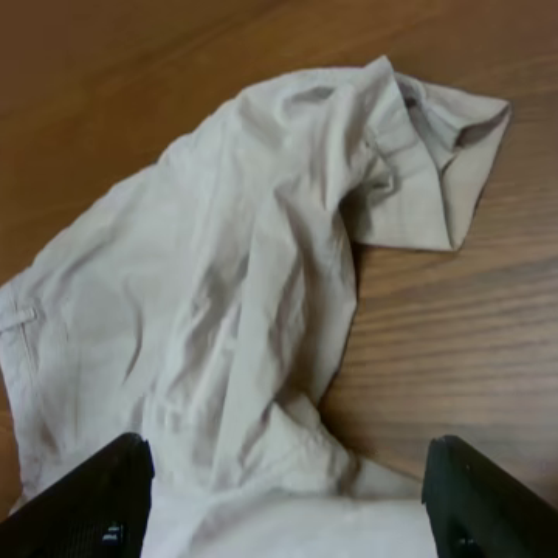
(1) Is the target, the cloth at [375, 180], left or right of where the fingers are?
Solution: right
